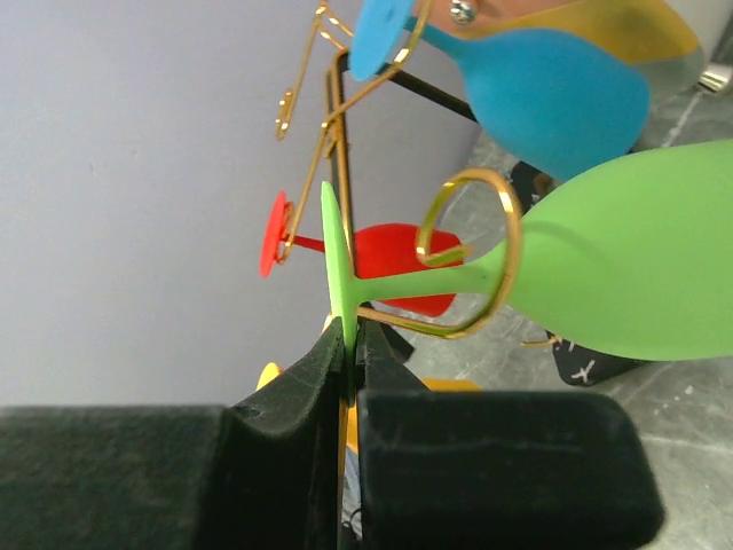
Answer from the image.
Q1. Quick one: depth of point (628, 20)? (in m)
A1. Point (628, 20) sits about 0.278 meters away.

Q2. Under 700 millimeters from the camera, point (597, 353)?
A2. yes

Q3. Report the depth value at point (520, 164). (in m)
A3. About 0.523 meters.

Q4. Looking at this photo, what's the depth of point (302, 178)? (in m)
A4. Maybe 0.621 meters.

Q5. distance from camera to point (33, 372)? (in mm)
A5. Roughly 607 millimeters.

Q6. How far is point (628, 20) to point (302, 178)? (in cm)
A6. 42.9 centimeters

